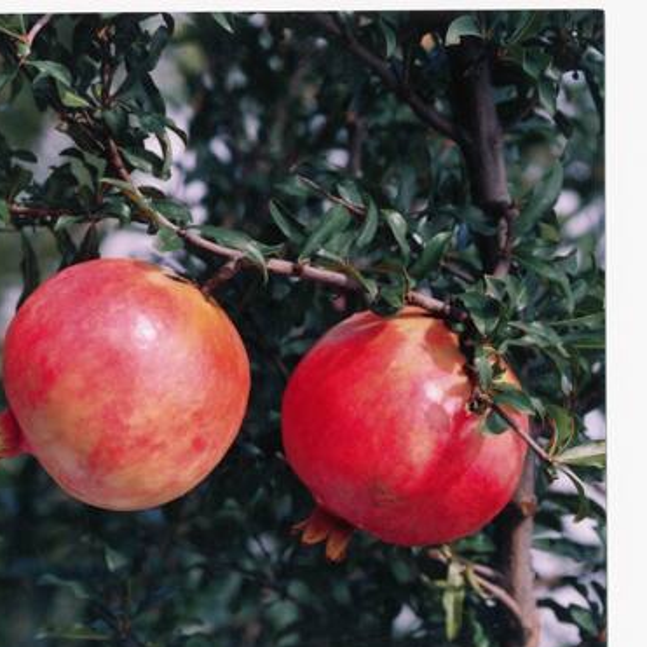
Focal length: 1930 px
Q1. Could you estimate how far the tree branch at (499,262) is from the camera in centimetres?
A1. 73.6 centimetres

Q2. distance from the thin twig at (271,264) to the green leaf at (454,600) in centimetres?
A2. 17.6 centimetres

